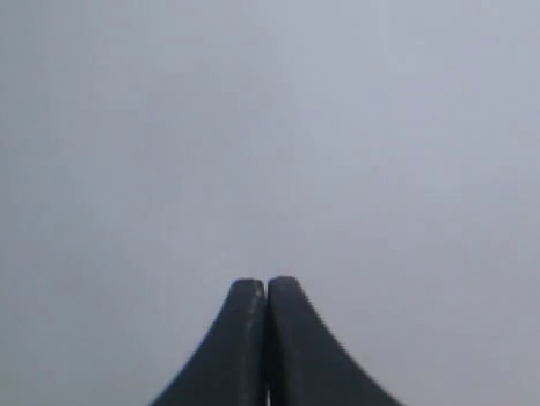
The surface at (170, 85) is how far from the surface at (104, 343)?
Answer: About 45.9 centimeters
Depth check: is the surface at (138, 52) in front of the surface at (114, 393) from the camera's point of view?
Answer: Yes
what is distance between the surface at (504, 280) and the surface at (138, 52)
Answer: About 54.2 centimeters
For this image, is the camera closer to the surface at (504, 280) or not, when compared with the surface at (104, 343)?
Answer: Yes
Give the depth of the surface at (170, 85) relative to the camera.
Answer: About 75.5 centimeters
What's the distance between the surface at (114, 393) and the surface at (242, 236)?
Answer: About 41.3 centimeters
